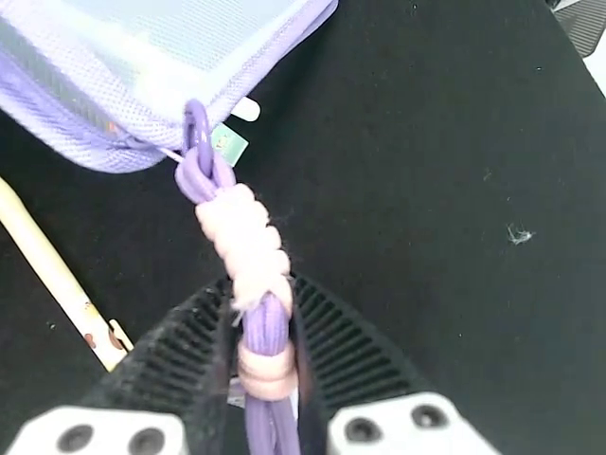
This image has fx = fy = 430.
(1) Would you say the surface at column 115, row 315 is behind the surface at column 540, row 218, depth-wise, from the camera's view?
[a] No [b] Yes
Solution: a
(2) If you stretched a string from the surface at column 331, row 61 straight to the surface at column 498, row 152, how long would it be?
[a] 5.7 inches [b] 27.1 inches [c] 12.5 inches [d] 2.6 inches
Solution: a
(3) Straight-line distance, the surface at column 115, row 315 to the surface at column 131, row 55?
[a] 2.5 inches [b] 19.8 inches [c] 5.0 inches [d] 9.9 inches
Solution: c
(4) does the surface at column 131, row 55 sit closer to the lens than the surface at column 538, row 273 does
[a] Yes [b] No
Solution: a
